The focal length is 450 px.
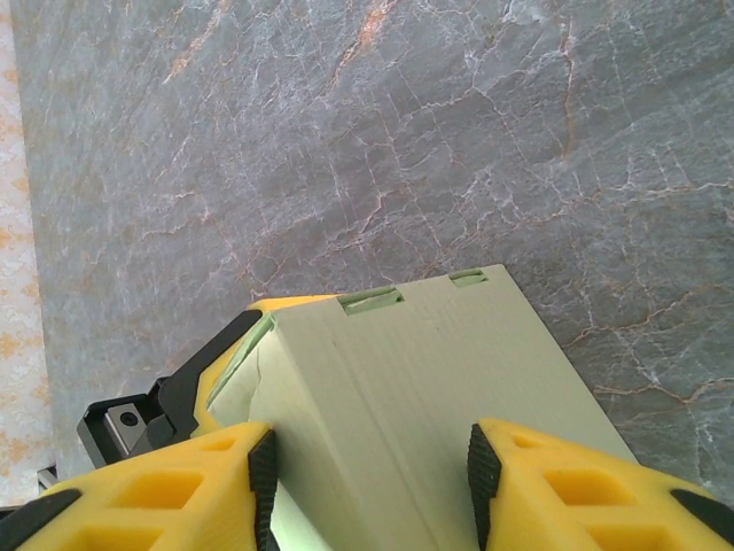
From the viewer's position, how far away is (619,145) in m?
0.133

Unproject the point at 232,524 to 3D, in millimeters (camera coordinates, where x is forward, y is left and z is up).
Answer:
(66, 21, -37)

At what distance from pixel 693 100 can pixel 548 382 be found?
87 mm

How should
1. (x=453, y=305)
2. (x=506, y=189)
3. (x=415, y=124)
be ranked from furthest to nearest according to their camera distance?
(x=415, y=124) > (x=506, y=189) > (x=453, y=305)

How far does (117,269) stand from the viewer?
38.3cm

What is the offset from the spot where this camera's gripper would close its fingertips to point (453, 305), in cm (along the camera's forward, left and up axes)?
(2.9, -2.2, 2.6)

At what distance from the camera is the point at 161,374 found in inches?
13.57

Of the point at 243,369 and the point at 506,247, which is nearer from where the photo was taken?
the point at 243,369

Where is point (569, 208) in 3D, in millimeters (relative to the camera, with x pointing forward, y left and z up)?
(144, -64, 20)

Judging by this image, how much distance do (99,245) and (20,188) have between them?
0.295m

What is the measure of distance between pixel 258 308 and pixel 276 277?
106 millimetres

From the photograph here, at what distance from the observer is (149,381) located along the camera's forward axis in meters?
0.358

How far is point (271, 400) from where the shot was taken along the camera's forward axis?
0.087 meters

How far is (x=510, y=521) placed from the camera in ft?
0.224

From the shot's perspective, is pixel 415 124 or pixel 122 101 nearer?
pixel 415 124

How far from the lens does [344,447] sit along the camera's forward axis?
7.7cm

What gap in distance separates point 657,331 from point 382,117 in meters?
0.128

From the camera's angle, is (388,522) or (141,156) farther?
(141,156)

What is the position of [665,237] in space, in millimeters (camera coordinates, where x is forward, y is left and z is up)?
(127, -84, 10)

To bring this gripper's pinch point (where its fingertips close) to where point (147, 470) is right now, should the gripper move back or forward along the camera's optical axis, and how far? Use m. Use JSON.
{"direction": "back", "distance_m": 0.024}

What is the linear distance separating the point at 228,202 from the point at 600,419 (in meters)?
0.220

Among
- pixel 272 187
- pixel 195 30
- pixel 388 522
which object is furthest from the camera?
pixel 195 30

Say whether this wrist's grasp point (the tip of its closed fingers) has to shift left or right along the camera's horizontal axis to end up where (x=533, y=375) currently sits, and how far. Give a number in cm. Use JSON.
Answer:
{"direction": "right", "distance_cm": 4.6}

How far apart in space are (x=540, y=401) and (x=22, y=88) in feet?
2.161

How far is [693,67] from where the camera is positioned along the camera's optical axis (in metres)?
0.120

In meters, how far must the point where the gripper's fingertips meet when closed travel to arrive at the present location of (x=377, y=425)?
0.012

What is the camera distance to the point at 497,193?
0.522ft
